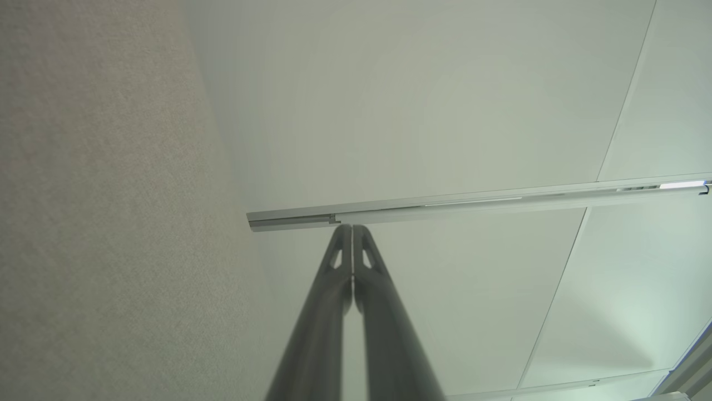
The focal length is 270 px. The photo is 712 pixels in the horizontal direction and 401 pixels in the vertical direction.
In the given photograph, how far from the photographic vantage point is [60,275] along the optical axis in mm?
139

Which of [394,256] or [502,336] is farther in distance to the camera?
[502,336]

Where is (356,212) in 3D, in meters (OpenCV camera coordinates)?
(0.004, -0.004, 0.781)

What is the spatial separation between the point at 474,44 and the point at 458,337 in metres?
0.991

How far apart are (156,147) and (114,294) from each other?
121 mm

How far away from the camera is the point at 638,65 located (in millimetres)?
619

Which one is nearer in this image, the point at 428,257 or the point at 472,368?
the point at 428,257

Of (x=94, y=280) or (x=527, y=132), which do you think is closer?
(x=94, y=280)

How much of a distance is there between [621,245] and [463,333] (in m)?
0.627

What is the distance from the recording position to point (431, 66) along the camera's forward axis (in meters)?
0.599

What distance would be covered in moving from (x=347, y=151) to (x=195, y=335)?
52.7 centimetres

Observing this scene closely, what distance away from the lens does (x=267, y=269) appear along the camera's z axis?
2.797 feet

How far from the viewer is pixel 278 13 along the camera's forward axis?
1.742 feet

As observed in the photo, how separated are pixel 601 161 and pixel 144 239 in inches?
40.22

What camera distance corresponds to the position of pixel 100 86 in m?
0.174

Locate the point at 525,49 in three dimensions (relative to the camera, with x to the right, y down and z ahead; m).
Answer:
(0.381, -0.369, 0.592)

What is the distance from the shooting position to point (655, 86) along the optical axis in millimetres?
644

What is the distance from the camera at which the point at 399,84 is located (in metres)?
0.615

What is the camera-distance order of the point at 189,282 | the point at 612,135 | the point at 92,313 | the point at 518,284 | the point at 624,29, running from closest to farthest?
the point at 92,313
the point at 189,282
the point at 624,29
the point at 612,135
the point at 518,284

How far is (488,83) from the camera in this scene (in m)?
0.625

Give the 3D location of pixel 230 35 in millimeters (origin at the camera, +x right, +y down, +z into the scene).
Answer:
(-254, -363, 544)

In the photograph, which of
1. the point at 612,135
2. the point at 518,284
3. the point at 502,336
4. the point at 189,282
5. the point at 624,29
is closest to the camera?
the point at 189,282

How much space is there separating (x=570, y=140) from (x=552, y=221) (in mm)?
258
